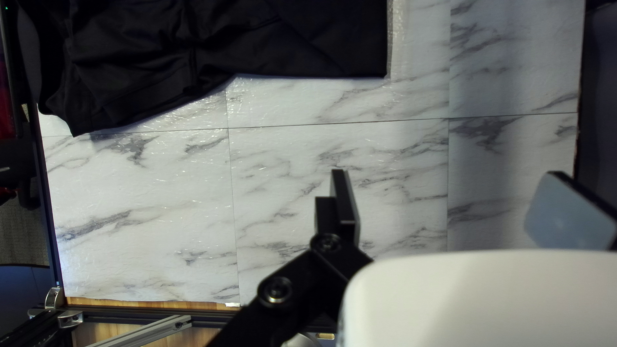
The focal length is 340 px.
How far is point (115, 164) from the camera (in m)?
0.52
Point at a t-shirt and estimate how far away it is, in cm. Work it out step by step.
Pixel: (192, 51)
Opposite edges: (41, 68), (386, 68)
Apparent size = 386 - 41 = 345 px
Real size ≈ 48.8 cm
Depth = focal length · real size / apparent size = 340 · 48.8 / 345 = 48.1 cm
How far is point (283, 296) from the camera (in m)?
0.09
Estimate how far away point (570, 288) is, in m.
0.07
